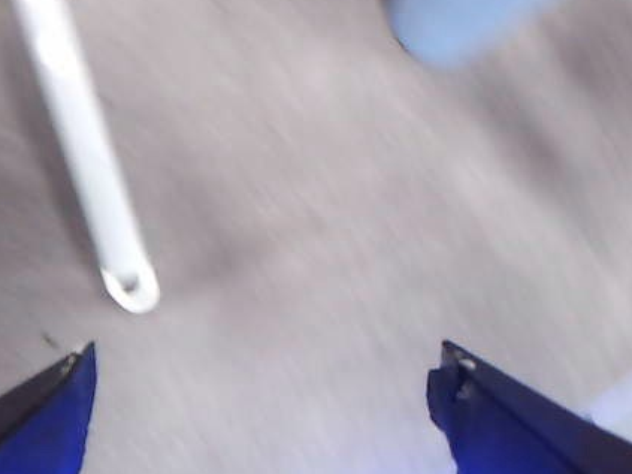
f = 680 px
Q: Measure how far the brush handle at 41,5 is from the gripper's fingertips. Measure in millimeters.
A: 250 mm.
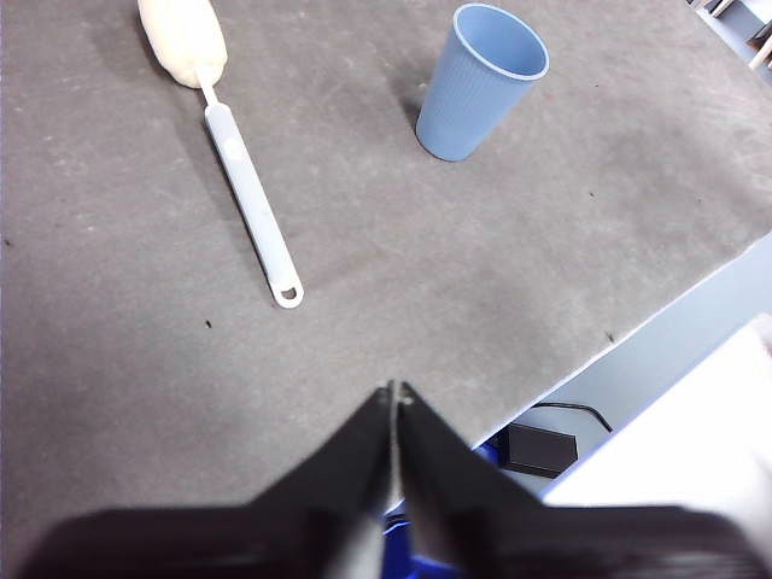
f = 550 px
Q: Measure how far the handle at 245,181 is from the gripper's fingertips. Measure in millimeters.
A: 288 mm.
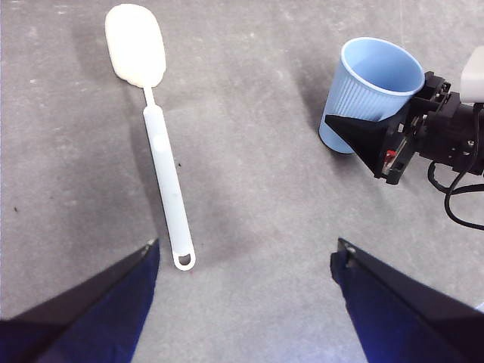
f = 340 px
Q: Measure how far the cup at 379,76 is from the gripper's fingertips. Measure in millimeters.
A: 308 mm.
